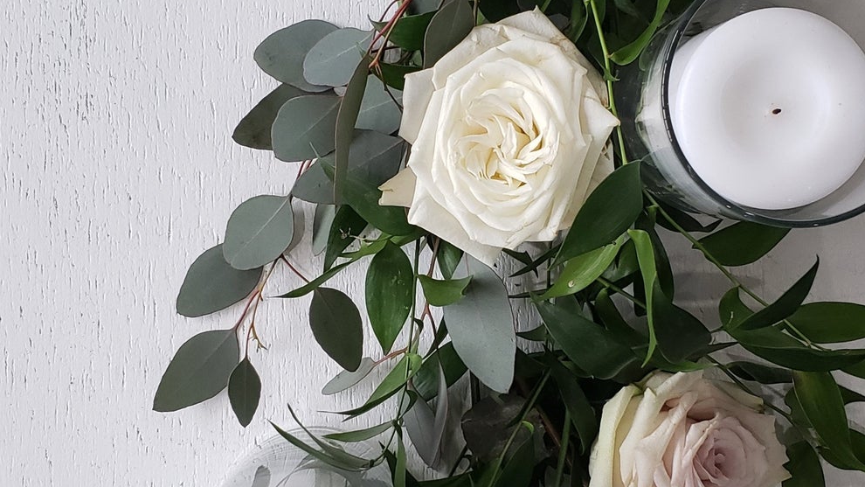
Question: depth from camera for the dark green leaf at (x=844, y=320)
A) 31 cm B) 58 cm
Answer: B

Question: Which is the more faraway one, the spot at pixel (x=840, y=18) or the spot at pixel (x=126, y=200)?
A) the spot at pixel (x=840, y=18) B) the spot at pixel (x=126, y=200)
Answer: B

Question: How far away does the eucalyptus leaf at (x=483, y=329) sit from the point where this was shot?
A) 62 cm B) 127 cm
Answer: A

Question: I'd like the distance from the camera to the cream rose bloom at (x=503, y=138).
A) 55 cm B) 12 cm C) 116 cm D) 26 cm
Answer: A

Question: Could you estimate how far the spot at pixel (x=310, y=460) is from the camera?
A) 38 cm B) 69 cm
Answer: B

Question: i need the depth for the spot at pixel (x=78, y=343)
A) 148 cm B) 287 cm C) 39 cm D) 76 cm
Answer: D

